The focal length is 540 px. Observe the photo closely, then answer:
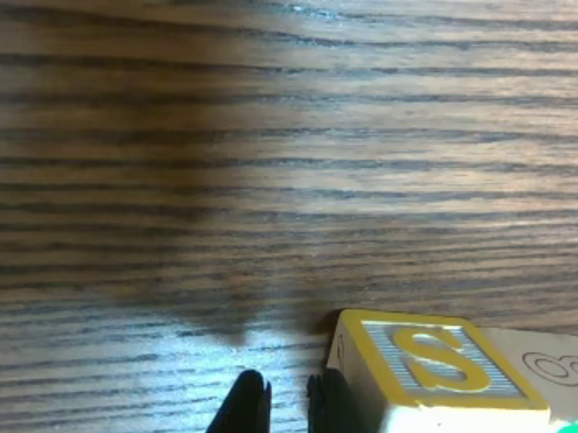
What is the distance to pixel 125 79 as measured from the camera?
85mm

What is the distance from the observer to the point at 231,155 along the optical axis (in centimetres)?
9.2

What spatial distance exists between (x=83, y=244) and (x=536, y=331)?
9.6cm

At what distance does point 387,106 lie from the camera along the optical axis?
0.307 ft

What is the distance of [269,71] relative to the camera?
0.288ft

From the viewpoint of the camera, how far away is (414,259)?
10.6cm

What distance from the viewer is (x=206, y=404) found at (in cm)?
11.1

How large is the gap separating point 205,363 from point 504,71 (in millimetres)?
79

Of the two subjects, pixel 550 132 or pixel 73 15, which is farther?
pixel 550 132

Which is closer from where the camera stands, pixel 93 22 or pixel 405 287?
pixel 93 22

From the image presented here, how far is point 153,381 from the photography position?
106mm

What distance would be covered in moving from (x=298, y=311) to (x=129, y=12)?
0.203 ft

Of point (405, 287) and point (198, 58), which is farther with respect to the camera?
point (405, 287)

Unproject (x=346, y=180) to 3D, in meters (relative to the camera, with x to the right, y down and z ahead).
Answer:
(0.010, -0.007, 0.097)

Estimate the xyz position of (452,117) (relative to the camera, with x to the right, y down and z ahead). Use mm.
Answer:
(29, -18, 96)

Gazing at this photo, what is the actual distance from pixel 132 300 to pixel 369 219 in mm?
47

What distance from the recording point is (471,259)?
10.8 cm

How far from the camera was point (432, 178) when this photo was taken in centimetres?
10.0

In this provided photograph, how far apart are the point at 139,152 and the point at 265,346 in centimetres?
4.6

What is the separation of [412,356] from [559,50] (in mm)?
60

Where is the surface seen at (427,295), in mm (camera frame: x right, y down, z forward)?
(28, 16, 110)
